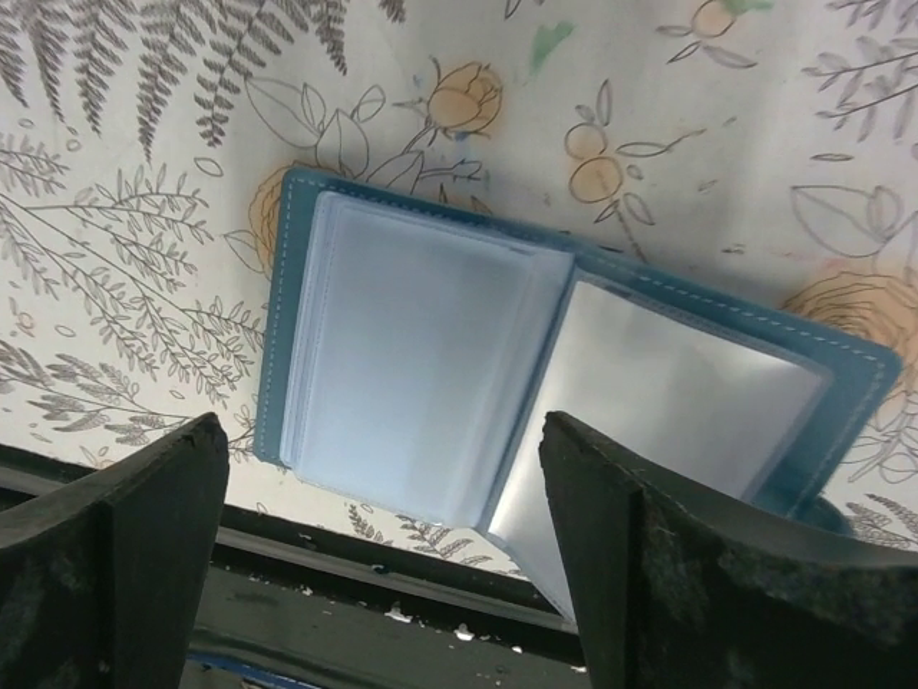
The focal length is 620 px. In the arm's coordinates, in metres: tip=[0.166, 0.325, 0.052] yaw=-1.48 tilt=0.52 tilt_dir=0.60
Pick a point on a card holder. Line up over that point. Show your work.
Card holder: at (459, 323)
Going straight down, the gripper lands at: (417, 366)
Offset right in the image ≈ 0.012 m
Offset up in the image ≈ 0.014 m
Image right, in the arm's axes = (cos(yaw), sin(yaw)) = (cos(-1.48), sin(-1.48)) = (0.091, -0.996)
Image up, in the arm's axes = (-sin(yaw), cos(yaw)) = (0.996, 0.091)
Move = offset right × image right + offset up × image up = 0.012 × (0.091, -0.996) + 0.014 × (0.996, 0.091) = (0.015, -0.011) m
Goal = tip + move = (0.166, 0.325) + (0.015, -0.011) = (0.181, 0.314) m
Length of the move = √(0.015² + (-0.011)²) = 0.019 m
Lined up to begin with (within 0.02 m)? 0.019 < 0.02, so yes
